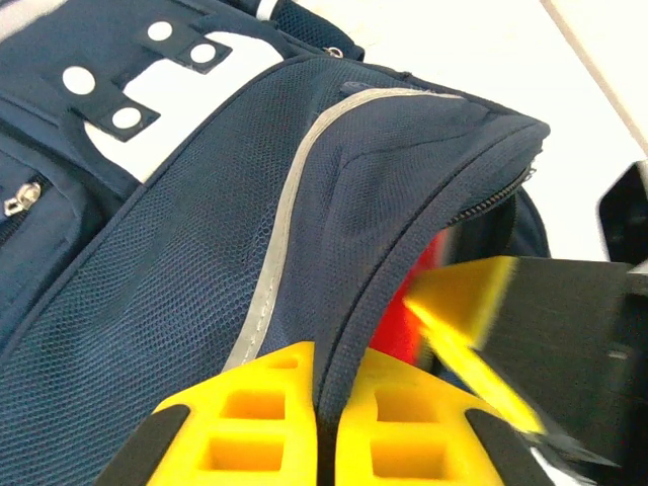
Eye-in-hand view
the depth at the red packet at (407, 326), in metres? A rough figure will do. Somewhere near 0.16 metres.
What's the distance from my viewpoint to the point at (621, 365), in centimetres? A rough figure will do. 12 centimetres or so.
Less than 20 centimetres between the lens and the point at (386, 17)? Nope
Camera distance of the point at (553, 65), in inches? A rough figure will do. Estimated at 18 inches.
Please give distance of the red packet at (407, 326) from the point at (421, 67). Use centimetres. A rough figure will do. Around 33 centimetres.
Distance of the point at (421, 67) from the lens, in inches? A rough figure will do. Approximately 16 inches.
